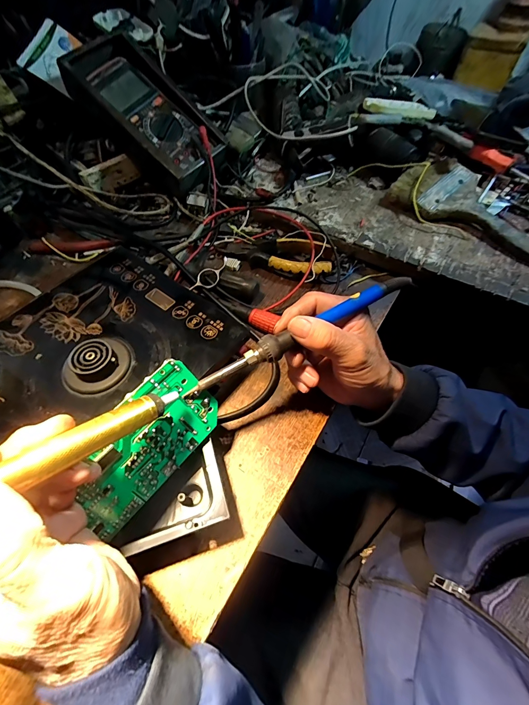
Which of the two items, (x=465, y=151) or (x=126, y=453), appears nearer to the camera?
(x=126, y=453)

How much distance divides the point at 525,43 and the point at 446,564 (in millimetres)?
820

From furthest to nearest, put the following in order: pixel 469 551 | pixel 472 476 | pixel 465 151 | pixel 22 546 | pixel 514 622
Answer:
pixel 465 151 → pixel 472 476 → pixel 469 551 → pixel 514 622 → pixel 22 546

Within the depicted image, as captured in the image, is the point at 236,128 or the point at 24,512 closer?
the point at 24,512

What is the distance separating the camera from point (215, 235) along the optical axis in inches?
16.96

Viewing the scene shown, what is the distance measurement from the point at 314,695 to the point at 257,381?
413 mm

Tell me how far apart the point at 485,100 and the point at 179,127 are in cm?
52.1

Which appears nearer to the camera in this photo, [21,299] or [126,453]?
[126,453]

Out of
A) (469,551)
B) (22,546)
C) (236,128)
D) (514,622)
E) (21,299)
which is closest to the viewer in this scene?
(22,546)

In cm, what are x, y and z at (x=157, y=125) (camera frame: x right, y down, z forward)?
(-14.8, -31.7, 43.3)

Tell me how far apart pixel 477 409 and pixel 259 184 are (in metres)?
0.414

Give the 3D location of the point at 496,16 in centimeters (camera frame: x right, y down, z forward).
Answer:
(42.9, -62.1, 56.4)

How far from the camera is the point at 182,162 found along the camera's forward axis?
0.439 meters

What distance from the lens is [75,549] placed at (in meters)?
0.146

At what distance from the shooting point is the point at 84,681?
0.141 meters

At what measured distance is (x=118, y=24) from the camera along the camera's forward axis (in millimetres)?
522

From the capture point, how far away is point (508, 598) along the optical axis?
234 mm

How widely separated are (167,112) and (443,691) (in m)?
0.682

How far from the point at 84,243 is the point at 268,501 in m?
0.399

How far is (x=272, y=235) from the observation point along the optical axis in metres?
0.440

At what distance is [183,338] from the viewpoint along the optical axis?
0.296 metres

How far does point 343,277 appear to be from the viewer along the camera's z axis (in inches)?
15.92

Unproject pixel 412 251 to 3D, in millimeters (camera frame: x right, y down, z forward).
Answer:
(187, -127, 386)
